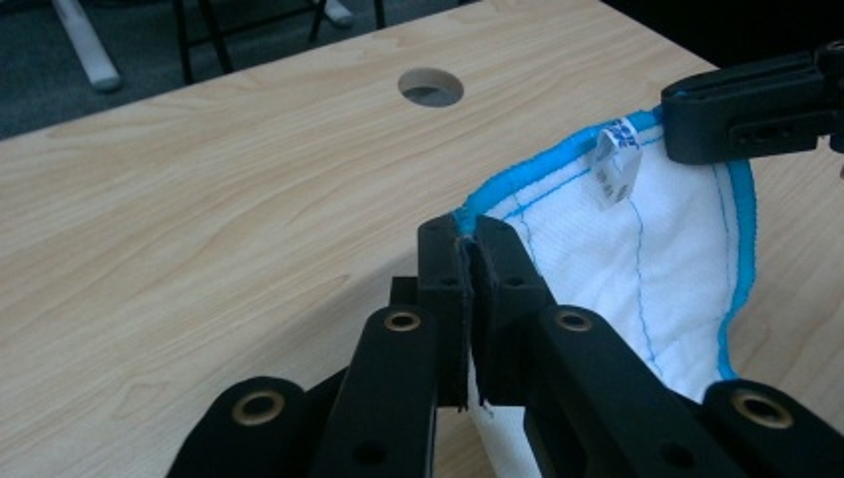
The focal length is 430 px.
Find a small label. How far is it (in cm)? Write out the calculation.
Location: (614, 160)
Endpoints: (613, 122), (613, 204)
Size in the image = 204 − 122 = 82 px
True size ≈ 2.3 cm
Distance from the camera = focal length × true size / size in the image = 430 × 2.3 / 82 = 12.1 cm
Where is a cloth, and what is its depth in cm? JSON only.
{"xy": [645, 257], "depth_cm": 14.4}
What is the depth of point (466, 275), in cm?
8.5
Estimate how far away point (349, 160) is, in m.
0.271
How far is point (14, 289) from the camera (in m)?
0.200
